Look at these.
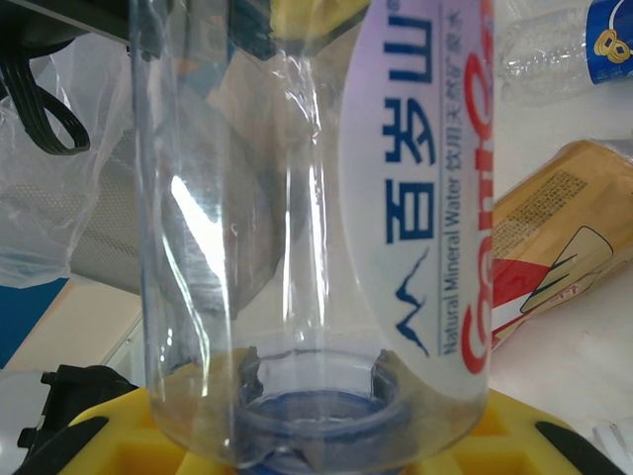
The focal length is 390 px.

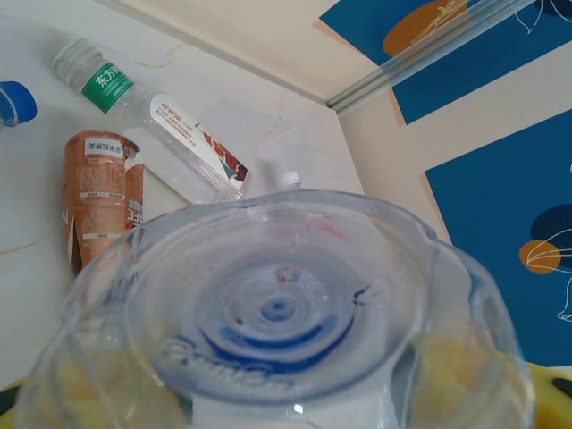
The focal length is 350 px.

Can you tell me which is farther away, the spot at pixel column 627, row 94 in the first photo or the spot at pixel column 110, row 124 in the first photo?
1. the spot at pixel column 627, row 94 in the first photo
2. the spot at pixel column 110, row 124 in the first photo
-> 2.
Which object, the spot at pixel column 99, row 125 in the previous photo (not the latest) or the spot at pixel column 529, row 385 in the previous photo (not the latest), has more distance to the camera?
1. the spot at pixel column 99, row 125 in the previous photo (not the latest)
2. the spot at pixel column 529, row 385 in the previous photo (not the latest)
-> 1.
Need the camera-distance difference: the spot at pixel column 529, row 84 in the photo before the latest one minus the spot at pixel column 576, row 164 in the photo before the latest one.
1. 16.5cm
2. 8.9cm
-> 2.
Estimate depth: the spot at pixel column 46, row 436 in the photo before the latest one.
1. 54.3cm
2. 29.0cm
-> 2.
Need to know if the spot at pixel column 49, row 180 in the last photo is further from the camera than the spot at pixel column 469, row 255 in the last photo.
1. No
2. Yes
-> 1.
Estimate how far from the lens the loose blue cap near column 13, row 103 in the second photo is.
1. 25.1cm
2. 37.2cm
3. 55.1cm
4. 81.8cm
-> 1.
